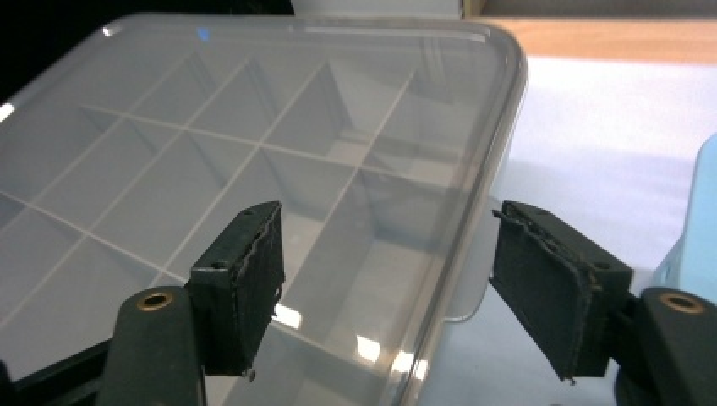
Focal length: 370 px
additional distance the point at column 562, row 161 beyond the point at column 479, row 371:
2.2 inches
the point at column 394, row 41/the point at column 538, row 263 farther from lens:
The point at column 394, row 41
the point at column 711, row 193 z distance from camera:
3.9 inches
distance camera to the point at column 195, row 51:
11.1 inches
